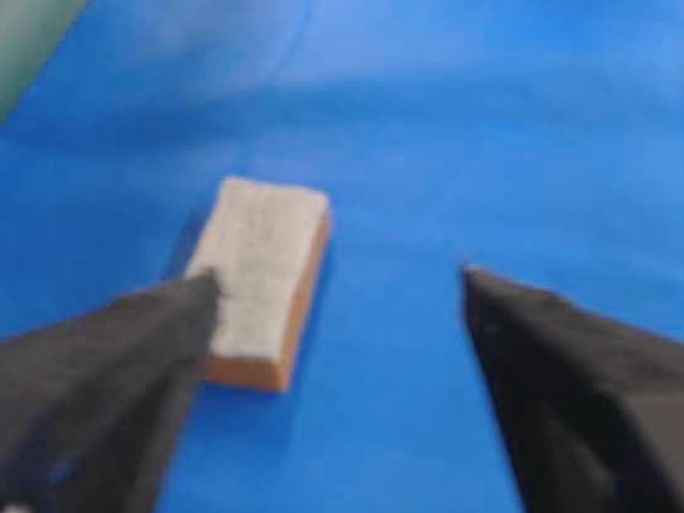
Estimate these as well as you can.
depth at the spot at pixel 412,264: 418 millimetres
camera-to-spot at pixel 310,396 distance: 368 millimetres
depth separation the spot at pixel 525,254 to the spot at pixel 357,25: 138 millimetres
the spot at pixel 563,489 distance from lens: 125 millimetres
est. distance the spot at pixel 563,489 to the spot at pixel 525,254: 302 millimetres
